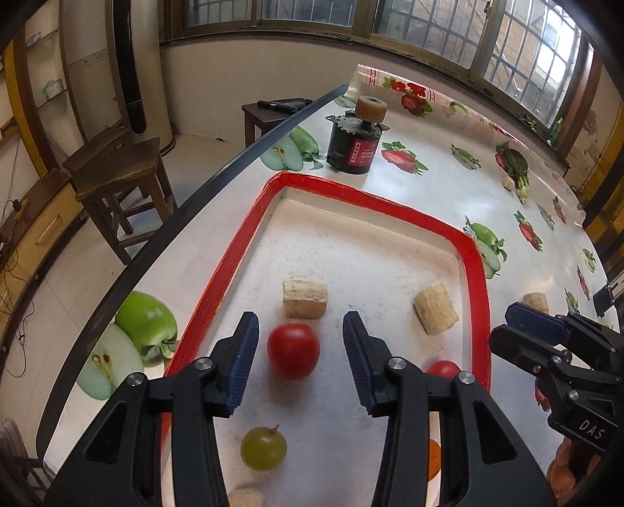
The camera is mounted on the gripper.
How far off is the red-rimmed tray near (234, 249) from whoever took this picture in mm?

I'd say 157mm.

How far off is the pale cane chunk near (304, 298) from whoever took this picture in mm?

I'd say 146mm.

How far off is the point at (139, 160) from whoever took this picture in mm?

I'd say 704mm.

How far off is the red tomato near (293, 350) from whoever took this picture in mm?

I'd say 124mm.

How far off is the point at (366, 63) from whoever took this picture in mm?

I'd say 890mm.

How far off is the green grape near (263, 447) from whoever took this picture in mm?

I'd say 94mm.

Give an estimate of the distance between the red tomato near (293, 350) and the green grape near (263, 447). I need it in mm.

approx 58mm

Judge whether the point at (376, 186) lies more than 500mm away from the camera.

No

